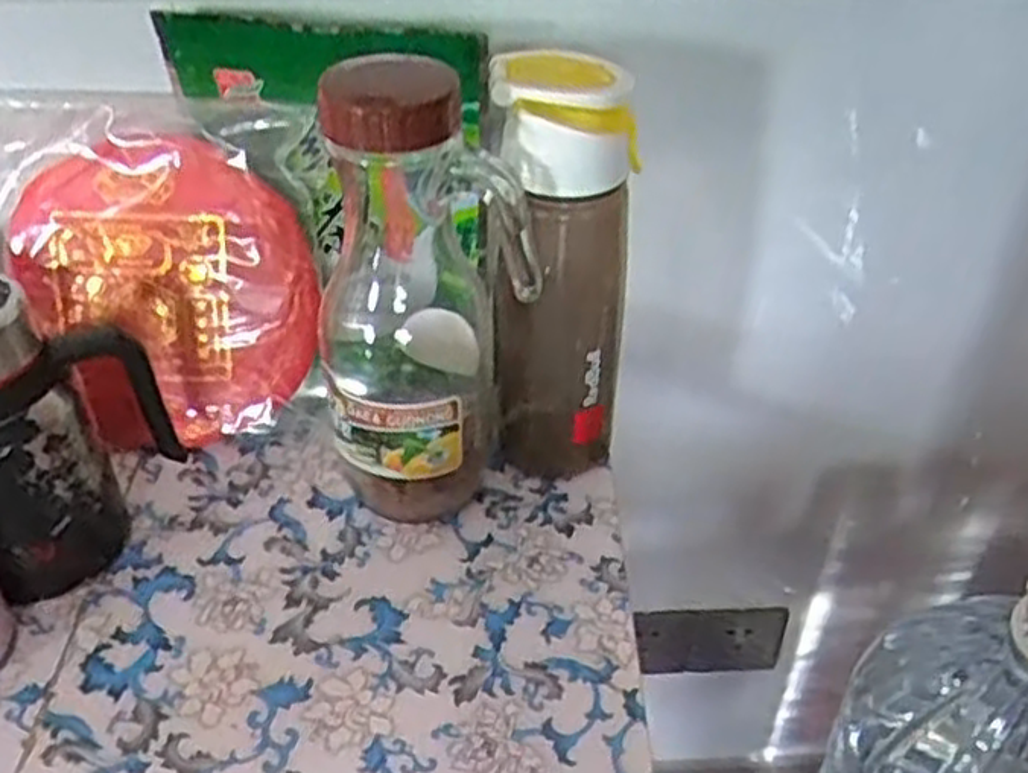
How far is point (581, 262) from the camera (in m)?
0.52
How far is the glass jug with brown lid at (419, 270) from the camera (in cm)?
53.9
